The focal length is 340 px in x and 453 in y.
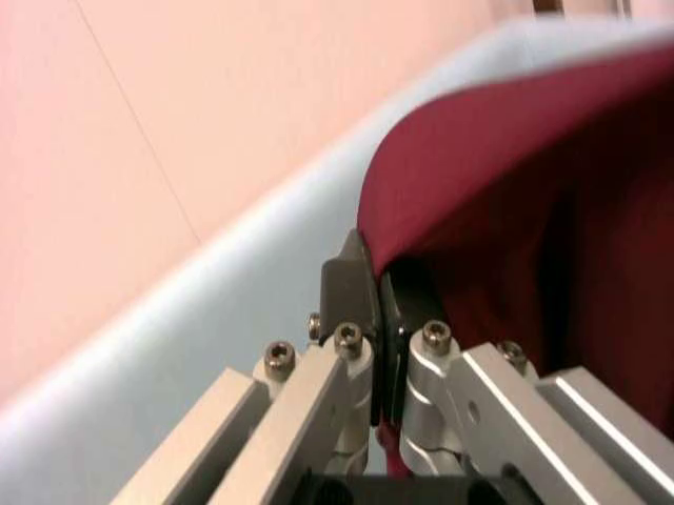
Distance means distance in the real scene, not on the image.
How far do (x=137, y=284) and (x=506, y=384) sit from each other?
565 mm

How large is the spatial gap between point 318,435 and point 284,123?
1.853 feet

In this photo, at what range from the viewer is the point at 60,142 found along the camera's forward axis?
468 millimetres

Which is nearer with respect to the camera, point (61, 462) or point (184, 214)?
point (61, 462)

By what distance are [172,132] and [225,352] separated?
27.2 centimetres

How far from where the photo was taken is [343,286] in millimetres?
112

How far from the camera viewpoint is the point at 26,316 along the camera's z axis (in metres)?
0.471

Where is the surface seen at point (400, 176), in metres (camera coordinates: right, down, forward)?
(0.026, -0.022, 0.132)

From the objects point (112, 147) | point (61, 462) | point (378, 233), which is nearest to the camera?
point (378, 233)

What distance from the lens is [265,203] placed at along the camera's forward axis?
20.32 inches

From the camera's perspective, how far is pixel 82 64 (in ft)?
1.544

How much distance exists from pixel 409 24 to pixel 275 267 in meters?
0.475

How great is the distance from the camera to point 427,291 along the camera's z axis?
0.111 metres

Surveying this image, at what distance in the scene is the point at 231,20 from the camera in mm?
543

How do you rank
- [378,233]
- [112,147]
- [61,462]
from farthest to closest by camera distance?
[112,147] → [61,462] → [378,233]

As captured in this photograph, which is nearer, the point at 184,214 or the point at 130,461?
the point at 130,461

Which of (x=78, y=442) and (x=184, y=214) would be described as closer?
(x=78, y=442)

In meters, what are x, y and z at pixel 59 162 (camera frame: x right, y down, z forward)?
(-0.379, -0.094, 0.471)

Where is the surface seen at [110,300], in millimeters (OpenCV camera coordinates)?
(-335, 53, 511)

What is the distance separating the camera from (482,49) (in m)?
0.612

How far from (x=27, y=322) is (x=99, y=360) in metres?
0.149

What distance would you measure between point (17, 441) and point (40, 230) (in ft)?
0.678

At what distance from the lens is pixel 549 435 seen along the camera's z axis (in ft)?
0.204
